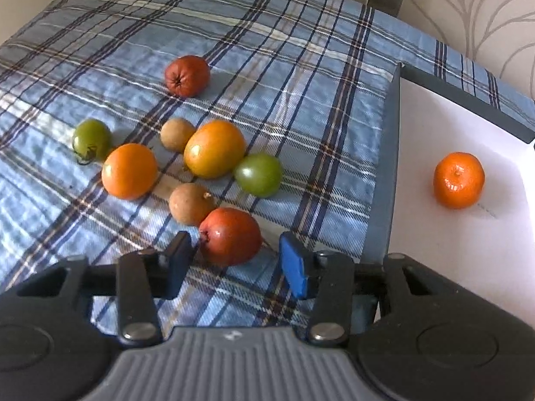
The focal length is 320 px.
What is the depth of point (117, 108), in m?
0.23
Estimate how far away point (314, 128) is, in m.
0.23
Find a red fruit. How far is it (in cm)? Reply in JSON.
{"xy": [231, 236], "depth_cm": 14.8}
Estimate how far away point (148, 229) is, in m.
0.17
